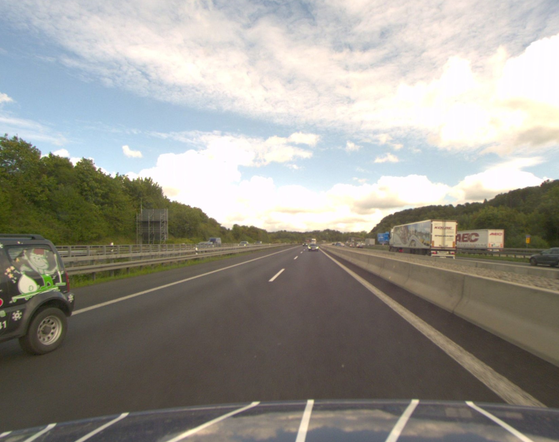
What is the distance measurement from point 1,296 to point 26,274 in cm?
48

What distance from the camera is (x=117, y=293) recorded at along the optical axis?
11617 mm

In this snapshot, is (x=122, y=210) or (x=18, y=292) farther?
(x=122, y=210)

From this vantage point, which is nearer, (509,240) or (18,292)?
(18,292)

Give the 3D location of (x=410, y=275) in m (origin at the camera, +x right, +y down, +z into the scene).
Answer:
(4.09, 1.67, 9.04)

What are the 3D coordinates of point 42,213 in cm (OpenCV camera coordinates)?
(-2836, -63, 4120)

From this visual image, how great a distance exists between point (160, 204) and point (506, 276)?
6680 cm

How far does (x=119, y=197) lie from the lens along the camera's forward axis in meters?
54.6

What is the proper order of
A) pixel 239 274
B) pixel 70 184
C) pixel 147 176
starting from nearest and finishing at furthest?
1. pixel 239 274
2. pixel 70 184
3. pixel 147 176

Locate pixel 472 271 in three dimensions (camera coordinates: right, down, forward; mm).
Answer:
(6327, 1631, 9354)

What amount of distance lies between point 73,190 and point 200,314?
145ft

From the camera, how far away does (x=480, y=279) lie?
7260 mm

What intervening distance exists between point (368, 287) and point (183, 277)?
9640 mm

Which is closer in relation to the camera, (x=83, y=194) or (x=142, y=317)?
(x=142, y=317)

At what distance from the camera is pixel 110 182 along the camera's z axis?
54.1m

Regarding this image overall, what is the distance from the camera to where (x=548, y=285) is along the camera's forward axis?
6.19 meters

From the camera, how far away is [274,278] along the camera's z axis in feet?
47.8

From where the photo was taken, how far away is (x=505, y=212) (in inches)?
2367

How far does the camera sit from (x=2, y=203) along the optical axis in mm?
34260

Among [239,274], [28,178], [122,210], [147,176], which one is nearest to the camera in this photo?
[239,274]

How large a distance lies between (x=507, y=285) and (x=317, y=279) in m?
7.97

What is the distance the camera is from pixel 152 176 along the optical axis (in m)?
68.7

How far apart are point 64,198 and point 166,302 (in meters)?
41.3
